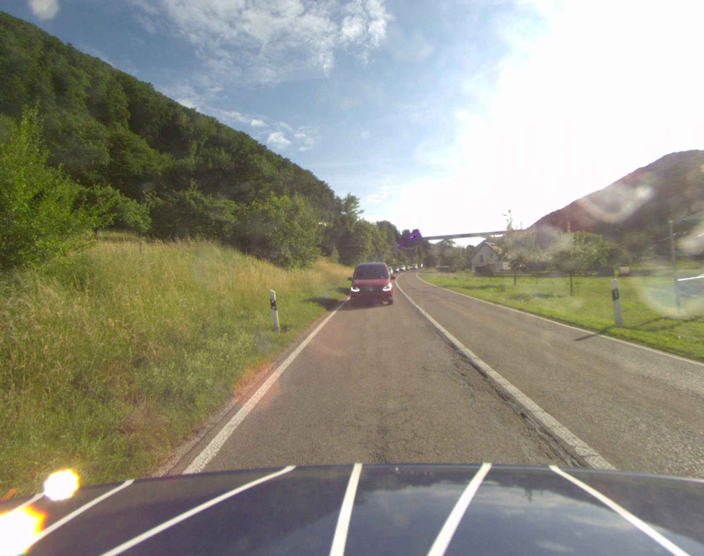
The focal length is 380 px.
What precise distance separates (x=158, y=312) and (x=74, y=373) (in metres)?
4.22

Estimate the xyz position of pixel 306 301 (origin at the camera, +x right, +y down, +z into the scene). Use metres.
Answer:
(-1.84, 0.97, 15.55)

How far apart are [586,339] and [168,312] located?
917 centimetres

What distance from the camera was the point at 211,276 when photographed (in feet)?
50.4

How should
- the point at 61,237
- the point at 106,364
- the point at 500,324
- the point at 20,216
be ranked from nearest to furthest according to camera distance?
the point at 106,364, the point at 20,216, the point at 61,237, the point at 500,324

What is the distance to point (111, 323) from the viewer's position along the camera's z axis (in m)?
6.33

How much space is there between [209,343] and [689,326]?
1250 centimetres

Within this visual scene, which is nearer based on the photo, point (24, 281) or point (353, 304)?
point (24, 281)

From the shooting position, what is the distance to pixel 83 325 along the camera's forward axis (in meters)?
6.31

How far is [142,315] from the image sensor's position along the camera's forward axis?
819cm

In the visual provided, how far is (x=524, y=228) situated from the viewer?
3374cm

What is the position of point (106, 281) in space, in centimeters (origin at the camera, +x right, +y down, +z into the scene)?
(-624, 10, 982)

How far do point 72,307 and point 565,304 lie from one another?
1738 centimetres

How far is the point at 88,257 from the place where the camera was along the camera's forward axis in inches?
421

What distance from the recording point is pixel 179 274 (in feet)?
41.3

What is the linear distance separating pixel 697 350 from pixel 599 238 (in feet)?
265

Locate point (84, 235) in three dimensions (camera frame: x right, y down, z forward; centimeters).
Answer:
(-626, -101, 904)

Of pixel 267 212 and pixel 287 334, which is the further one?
pixel 267 212

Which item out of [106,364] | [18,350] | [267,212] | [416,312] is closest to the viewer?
[18,350]

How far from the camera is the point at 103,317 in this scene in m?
6.61

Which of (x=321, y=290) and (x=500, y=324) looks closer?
(x=500, y=324)

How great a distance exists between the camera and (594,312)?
1341 cm

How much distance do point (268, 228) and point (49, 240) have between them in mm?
19402
